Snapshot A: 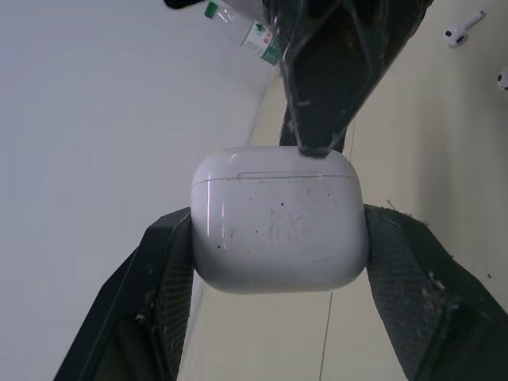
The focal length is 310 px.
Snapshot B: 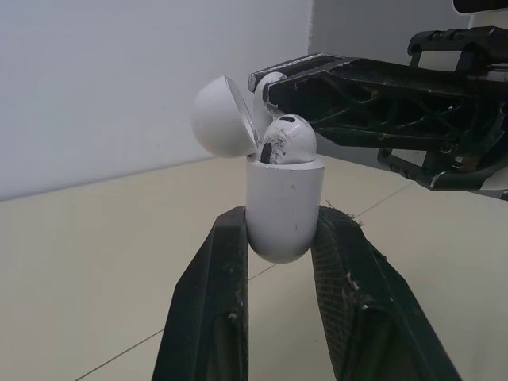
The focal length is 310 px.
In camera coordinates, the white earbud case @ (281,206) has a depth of 0.077 meters.
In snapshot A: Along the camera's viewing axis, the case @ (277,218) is 0.086 meters out.
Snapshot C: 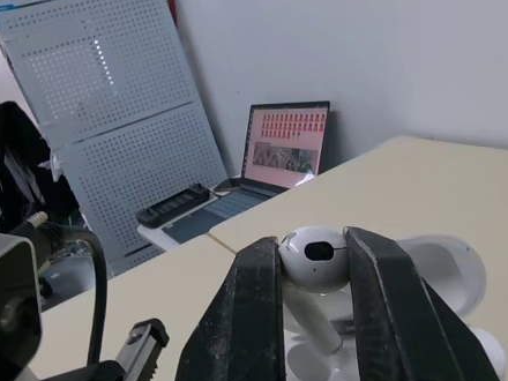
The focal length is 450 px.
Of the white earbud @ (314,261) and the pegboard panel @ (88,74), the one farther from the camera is the pegboard panel.
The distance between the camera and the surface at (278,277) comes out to 0.078 meters.
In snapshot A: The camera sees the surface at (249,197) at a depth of 0.087 meters.
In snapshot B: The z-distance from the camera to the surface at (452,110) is 0.105 meters.
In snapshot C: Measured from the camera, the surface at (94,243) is 0.187 meters away.
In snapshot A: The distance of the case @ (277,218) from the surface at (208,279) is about 0.027 meters.
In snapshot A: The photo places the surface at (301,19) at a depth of 0.066 meters.
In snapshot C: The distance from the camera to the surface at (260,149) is 1.138 meters.
